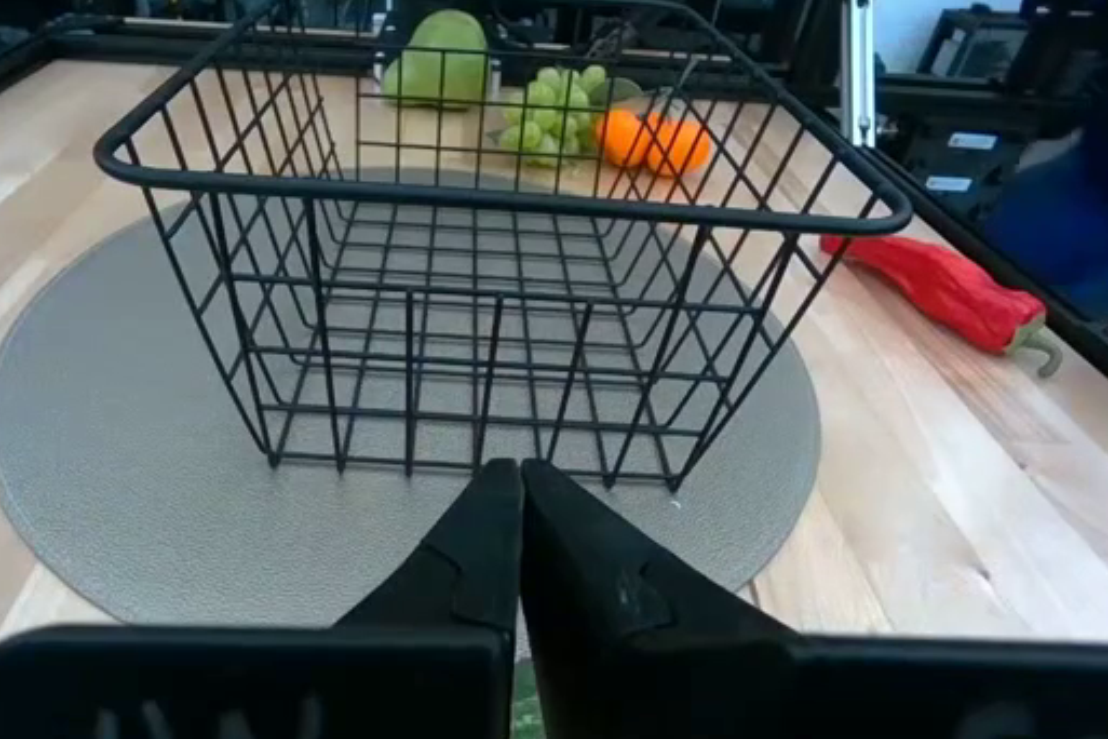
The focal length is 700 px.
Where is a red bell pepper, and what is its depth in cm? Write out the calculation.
Pixel: (994, 316)
Edges: (943, 322), (976, 264)
Apparent size = sqrt((976 - 943)^2 + (322 - 264)^2) = 67 px
Real size ≈ 3.8 cm
Depth = focal length * real size / apparent size = 700 * 3.8 / 67 = 39.7 cm
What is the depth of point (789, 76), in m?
0.72
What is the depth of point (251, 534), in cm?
24.3
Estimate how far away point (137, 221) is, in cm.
40.7
